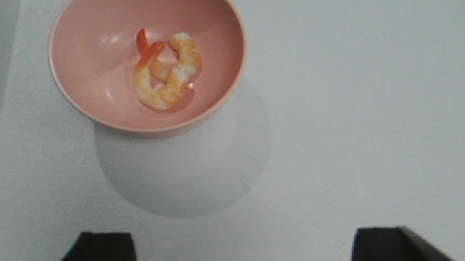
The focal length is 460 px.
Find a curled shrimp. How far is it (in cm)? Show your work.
Position in the image: (160, 99)
Edges: (136, 69), (196, 71)
Size in the image = sqrt((196 - 136)^2 + (71 - 69)^2) = 60 px
Real size: about 4.7 cm
Distance = focal length * real size / size in the image = 460 * 4.7 / 60 = 36.0 cm
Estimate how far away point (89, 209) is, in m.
0.333
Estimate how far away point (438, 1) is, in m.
0.426
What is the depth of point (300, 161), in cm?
35.8
